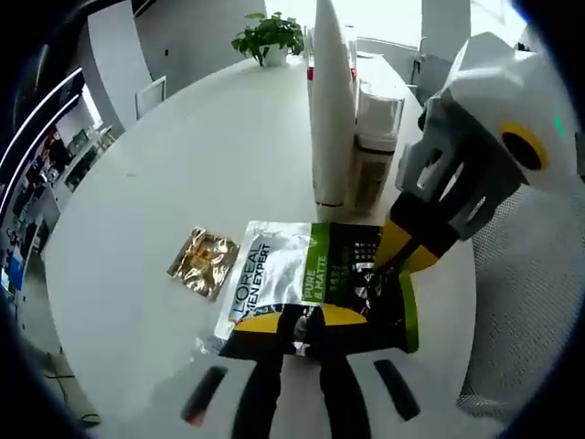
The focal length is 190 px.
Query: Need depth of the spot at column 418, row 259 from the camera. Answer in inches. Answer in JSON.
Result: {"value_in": 4}
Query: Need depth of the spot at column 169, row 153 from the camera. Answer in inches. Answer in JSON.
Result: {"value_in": 12}
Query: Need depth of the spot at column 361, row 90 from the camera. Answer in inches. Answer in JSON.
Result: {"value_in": 4}
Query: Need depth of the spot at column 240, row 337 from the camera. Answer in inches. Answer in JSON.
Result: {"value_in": 3}
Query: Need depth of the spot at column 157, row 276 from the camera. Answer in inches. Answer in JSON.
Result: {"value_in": 6}
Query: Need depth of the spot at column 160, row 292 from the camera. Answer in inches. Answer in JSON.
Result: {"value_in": 6}
